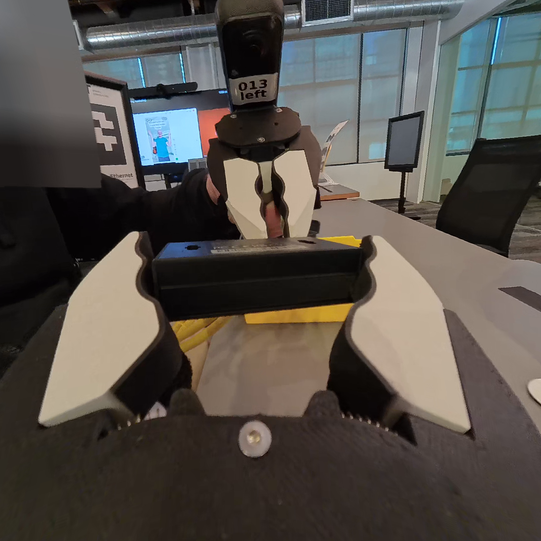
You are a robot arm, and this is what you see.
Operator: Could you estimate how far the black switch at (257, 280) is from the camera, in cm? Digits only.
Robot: 10.4
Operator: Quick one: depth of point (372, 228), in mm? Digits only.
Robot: 1100
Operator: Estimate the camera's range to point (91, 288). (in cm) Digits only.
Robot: 8.5
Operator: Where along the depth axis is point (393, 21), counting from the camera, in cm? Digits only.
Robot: 370.4
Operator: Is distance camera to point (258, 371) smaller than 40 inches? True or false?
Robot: True.
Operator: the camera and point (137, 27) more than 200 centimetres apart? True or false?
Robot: True.
